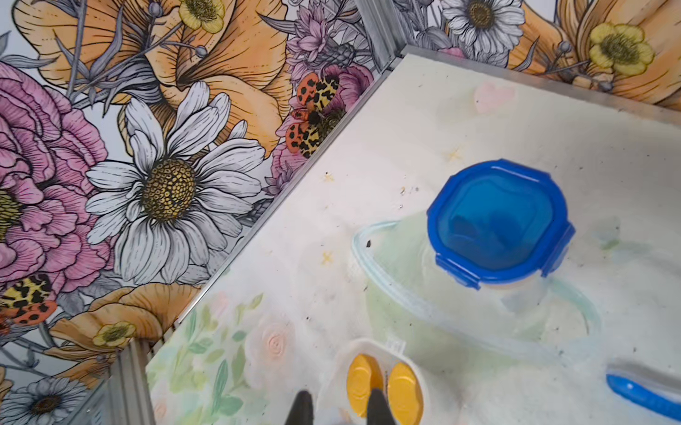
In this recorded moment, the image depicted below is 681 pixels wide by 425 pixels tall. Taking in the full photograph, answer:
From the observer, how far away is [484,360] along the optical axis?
0.30 meters

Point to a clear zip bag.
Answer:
(401, 281)

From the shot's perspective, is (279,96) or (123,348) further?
(123,348)

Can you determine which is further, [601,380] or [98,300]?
[98,300]

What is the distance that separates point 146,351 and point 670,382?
0.71 meters

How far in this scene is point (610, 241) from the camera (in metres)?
0.30

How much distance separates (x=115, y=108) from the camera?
0.41 meters

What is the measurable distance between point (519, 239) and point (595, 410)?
0.17m

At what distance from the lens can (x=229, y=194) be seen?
21.78 inches

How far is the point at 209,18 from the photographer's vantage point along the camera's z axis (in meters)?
0.43

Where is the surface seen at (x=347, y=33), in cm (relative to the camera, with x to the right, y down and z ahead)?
(1.2, -27.9, 53.5)

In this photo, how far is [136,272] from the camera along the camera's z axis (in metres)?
0.52

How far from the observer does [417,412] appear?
21.5 cm

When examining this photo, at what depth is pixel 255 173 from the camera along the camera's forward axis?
56.2cm

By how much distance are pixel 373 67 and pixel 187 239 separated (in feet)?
1.46

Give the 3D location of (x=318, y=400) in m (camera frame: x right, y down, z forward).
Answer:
(-0.026, 0.209, 0.364)

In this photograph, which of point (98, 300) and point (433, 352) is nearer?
point (433, 352)
